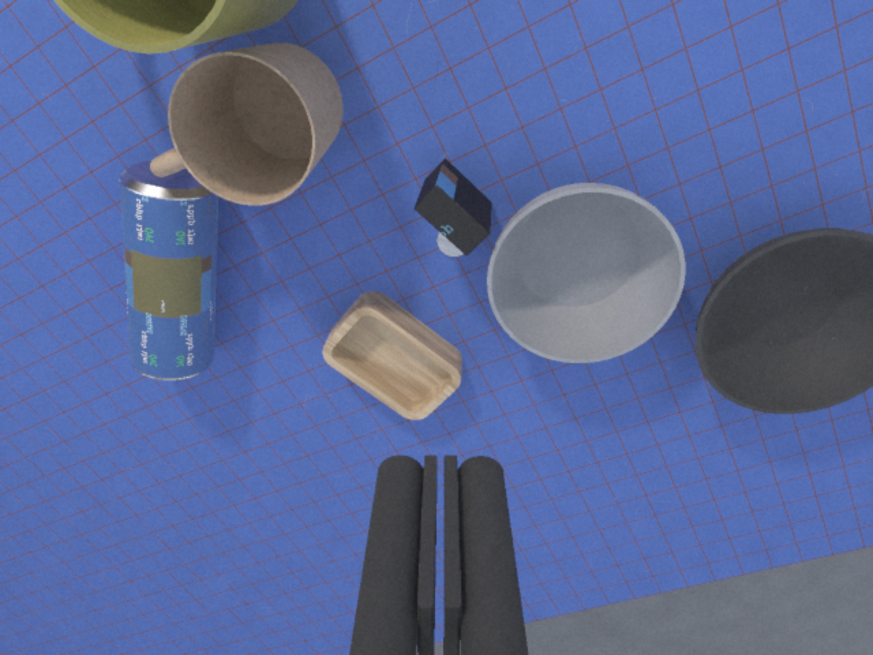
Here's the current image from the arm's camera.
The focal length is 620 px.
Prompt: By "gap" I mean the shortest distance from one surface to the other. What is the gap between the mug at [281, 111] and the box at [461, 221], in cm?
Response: 5

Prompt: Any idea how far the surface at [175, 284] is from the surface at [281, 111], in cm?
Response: 12

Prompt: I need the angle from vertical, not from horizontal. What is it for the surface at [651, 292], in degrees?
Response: 21

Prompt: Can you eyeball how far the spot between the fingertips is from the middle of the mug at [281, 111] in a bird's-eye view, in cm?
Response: 11

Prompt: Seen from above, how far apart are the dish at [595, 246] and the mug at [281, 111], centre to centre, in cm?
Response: 19

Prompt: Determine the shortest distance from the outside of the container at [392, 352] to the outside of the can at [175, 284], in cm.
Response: 7

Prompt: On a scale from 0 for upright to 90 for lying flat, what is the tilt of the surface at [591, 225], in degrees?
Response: 90

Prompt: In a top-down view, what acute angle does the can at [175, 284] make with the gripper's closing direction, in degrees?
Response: 78

